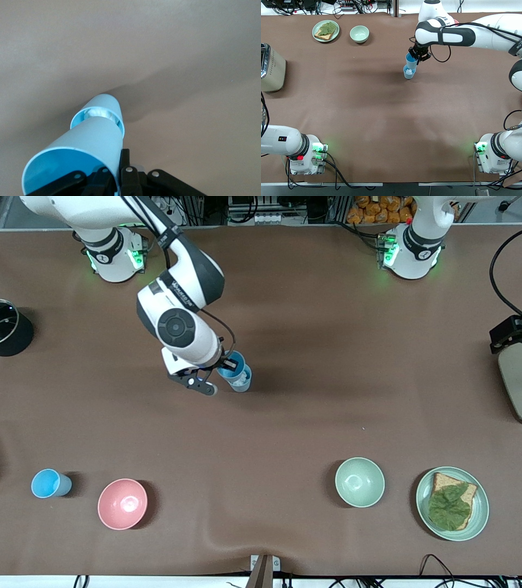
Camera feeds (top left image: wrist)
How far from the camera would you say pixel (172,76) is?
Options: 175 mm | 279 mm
279 mm
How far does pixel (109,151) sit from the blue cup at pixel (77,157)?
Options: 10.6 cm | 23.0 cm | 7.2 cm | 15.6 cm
7.2 cm
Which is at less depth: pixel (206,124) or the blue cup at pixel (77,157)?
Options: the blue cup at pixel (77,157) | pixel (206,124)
the blue cup at pixel (77,157)
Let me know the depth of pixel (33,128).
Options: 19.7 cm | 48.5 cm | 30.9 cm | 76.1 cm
30.9 cm
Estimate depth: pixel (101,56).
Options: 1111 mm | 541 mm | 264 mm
264 mm
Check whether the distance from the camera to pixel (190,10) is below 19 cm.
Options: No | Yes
No
